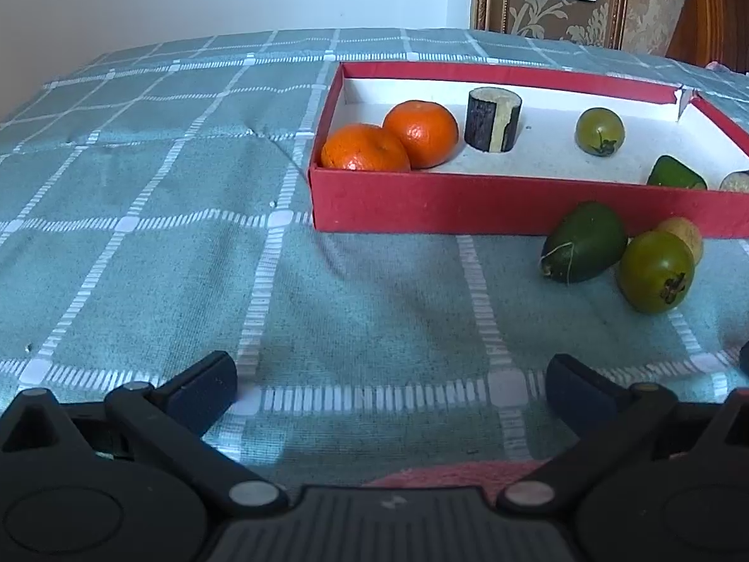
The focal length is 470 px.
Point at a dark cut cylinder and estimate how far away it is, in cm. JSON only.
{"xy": [492, 120], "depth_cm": 27.7}
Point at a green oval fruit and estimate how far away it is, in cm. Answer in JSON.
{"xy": [585, 241], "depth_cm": 18.4}
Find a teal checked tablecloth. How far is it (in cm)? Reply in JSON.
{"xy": [122, 224], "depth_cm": 22.3}
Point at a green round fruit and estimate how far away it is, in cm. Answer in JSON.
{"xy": [655, 271], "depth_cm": 16.6}
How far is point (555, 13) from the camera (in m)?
0.843
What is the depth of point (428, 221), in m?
0.216
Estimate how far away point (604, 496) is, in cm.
5.3
